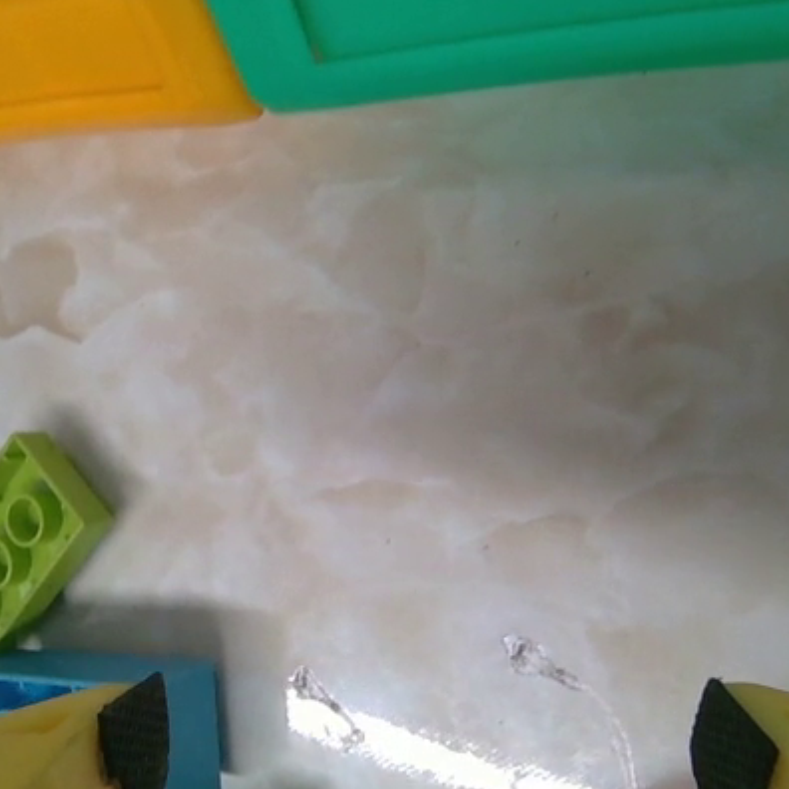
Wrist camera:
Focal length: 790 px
Relative to the loose lime green brick at column 4, row 550, which way is the loose blue brick at column 184, row 730 in the photo: right or left?
right
Is the loose blue brick at column 184, row 730 located up or down from the loose lime green brick at column 4, row 550, as seen in the picture?
down
Hey, if I nudge the gripper 0.14 metres forward, are the fingertips going to end up past the loose blue brick at column 184, row 730?
yes
